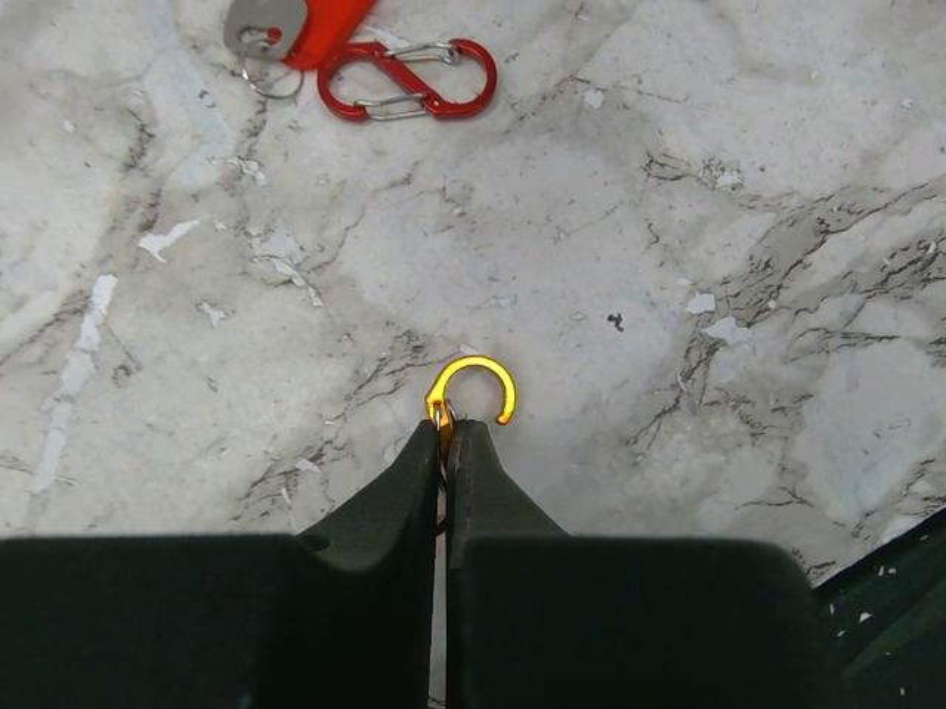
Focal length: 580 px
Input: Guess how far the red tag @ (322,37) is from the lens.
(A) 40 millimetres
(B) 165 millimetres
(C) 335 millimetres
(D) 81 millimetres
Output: (B)
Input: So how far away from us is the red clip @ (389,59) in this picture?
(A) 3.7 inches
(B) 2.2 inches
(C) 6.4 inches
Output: (C)
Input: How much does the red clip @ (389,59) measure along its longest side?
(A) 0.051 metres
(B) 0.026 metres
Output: (A)
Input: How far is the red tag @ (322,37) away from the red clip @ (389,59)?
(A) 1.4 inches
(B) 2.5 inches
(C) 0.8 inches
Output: (C)
